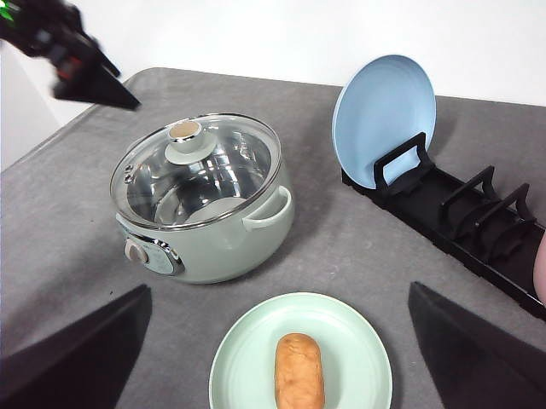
shallower of point x=25, y=262 and point x=228, y=322: point x=228, y=322
